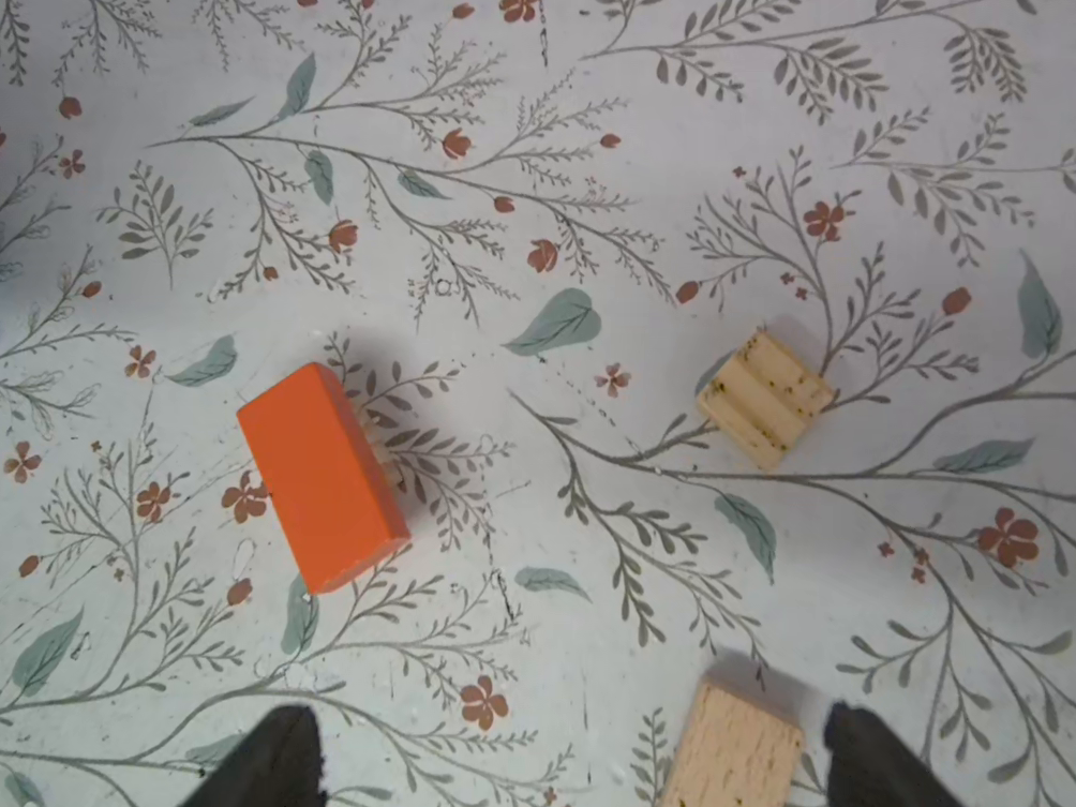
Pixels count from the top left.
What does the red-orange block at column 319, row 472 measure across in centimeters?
About 3.3 cm.

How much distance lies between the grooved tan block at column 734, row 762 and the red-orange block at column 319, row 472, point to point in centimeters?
About 14.1 cm.

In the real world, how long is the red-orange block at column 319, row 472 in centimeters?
About 6.1 cm.

